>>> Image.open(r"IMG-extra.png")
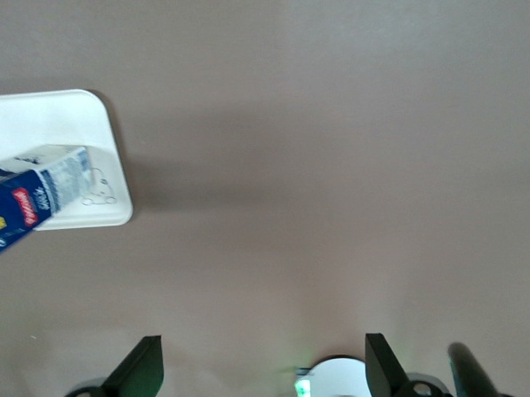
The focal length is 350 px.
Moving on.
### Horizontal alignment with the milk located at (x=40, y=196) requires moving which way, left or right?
left

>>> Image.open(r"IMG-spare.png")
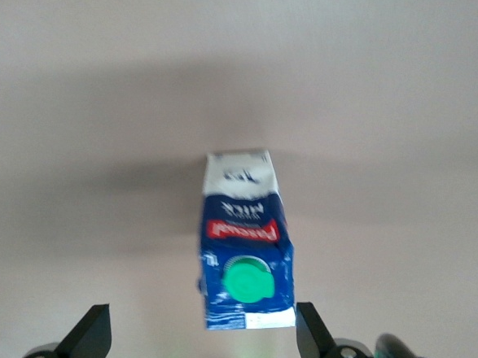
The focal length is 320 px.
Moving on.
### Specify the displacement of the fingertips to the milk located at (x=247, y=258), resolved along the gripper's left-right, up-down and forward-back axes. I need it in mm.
29mm right, 3mm up and 71mm forward

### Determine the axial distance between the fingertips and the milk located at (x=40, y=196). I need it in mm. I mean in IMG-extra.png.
283mm

